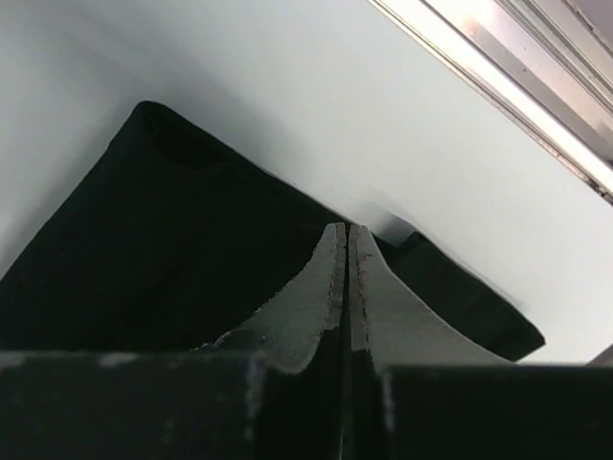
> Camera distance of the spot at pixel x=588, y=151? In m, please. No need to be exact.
0.23
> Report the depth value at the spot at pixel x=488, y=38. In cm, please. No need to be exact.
21
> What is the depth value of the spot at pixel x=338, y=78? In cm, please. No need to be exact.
20
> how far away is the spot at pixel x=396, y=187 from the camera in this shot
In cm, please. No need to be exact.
23
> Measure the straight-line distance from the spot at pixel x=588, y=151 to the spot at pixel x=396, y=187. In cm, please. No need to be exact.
10
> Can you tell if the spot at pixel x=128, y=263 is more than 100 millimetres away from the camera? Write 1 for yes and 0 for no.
1
